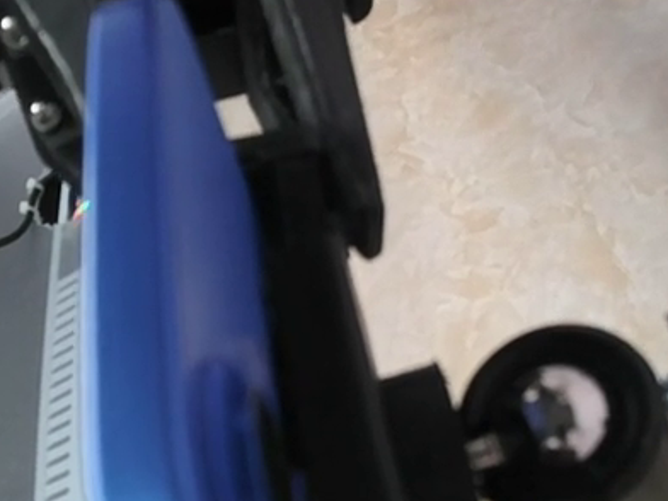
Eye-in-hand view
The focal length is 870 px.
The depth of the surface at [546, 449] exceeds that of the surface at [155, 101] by 1.2 inches.
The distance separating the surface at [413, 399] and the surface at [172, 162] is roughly 1.6 inches.
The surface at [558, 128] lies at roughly 16.3 inches from the camera.
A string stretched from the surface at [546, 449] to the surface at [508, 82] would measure 14.4 inches.
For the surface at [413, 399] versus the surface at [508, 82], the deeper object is the surface at [508, 82].
